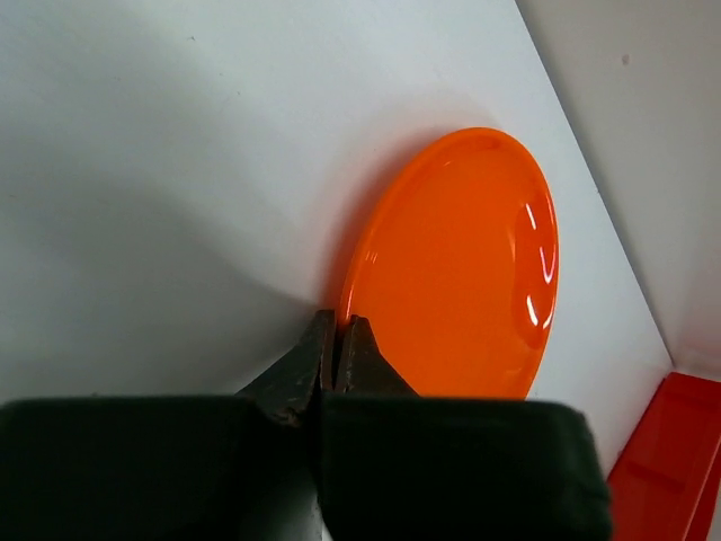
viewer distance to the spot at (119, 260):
0.100 meters
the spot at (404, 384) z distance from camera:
0.086 meters
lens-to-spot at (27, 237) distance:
0.088 meters
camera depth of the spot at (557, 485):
0.030 meters
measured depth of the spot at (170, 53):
0.100 meters
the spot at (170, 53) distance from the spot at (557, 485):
0.111 meters
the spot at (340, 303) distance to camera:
0.140 meters
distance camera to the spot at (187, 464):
0.031 meters
